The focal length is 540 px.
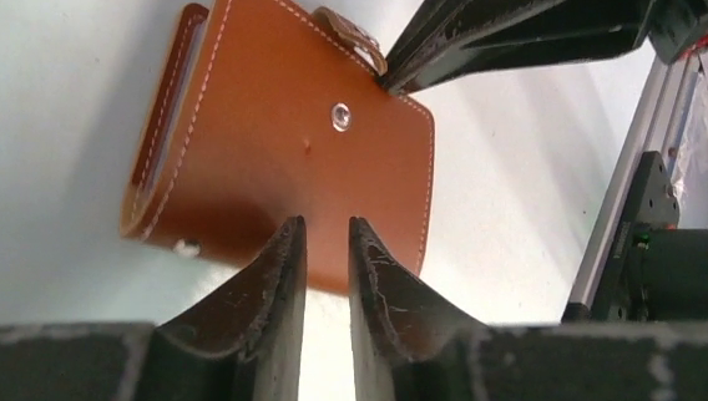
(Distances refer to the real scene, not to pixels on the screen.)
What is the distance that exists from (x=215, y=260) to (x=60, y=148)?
48mm

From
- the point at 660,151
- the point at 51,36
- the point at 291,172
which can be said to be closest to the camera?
the point at 51,36

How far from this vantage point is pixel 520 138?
0.952 ft

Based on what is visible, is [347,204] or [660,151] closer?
[347,204]

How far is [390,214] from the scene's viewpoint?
18.5 centimetres

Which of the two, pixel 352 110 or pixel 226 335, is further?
pixel 352 110

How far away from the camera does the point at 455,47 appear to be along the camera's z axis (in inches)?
6.19

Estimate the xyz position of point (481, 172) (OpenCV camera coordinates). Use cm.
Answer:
(6.2, -1.4, 26.2)

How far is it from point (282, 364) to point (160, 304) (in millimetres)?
76

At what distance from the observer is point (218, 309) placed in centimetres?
8.3

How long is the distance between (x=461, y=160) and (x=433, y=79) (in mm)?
77

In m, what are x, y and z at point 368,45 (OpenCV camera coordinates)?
(0.004, -0.050, 0.170)

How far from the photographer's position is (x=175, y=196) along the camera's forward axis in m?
0.130

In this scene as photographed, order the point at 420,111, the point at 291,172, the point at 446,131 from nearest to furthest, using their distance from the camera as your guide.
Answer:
the point at 291,172, the point at 420,111, the point at 446,131

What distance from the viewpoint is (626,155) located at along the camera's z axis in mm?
399

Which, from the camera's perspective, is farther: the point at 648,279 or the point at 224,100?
the point at 648,279

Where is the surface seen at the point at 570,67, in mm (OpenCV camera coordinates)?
(137, -85, 341)

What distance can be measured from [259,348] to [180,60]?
0.110 m

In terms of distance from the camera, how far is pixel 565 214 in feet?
1.062

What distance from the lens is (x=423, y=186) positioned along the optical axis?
19.7cm

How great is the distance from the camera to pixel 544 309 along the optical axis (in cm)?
30.0

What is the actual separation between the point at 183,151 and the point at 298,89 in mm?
42

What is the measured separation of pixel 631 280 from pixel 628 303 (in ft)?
0.047
